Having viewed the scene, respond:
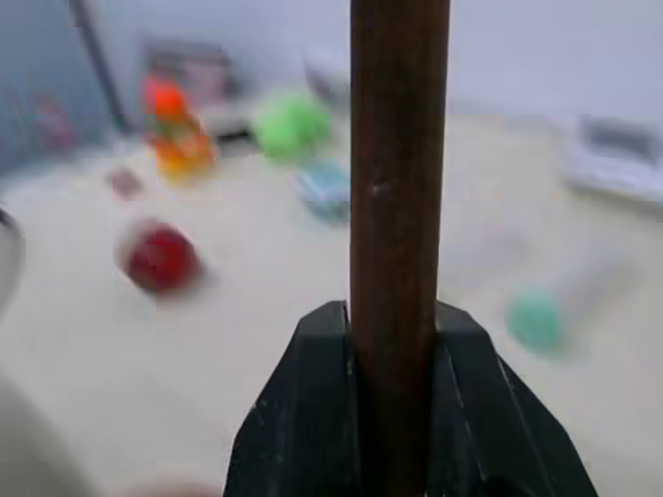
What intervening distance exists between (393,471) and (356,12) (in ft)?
0.208

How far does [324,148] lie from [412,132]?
532 mm

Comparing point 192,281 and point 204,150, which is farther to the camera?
point 204,150

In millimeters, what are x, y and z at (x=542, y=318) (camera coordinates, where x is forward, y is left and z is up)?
(328, -129, -43)

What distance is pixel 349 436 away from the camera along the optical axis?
6.1 cm

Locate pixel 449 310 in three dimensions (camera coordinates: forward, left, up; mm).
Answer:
(85, -19, -10)

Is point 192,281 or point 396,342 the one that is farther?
point 192,281

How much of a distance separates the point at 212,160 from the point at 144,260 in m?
0.228

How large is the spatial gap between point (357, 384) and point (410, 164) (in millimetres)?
31

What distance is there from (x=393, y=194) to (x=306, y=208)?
0.407 meters

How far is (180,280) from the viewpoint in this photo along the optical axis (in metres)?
0.409

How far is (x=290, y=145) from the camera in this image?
58.7 cm

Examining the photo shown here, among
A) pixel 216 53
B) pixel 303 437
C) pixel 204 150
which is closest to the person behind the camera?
pixel 303 437

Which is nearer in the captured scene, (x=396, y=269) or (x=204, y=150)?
(x=396, y=269)

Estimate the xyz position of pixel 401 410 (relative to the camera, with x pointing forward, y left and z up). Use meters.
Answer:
(0.075, -0.010, -0.023)

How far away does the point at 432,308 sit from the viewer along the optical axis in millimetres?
75

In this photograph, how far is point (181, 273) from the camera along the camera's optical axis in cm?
41.1

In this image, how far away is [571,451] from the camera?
0.062 m

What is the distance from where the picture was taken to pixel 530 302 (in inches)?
13.34

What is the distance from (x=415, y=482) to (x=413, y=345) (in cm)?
2.1

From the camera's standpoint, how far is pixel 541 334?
0.317m

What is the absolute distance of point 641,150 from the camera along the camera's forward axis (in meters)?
0.484

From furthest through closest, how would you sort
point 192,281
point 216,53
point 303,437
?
point 216,53, point 192,281, point 303,437
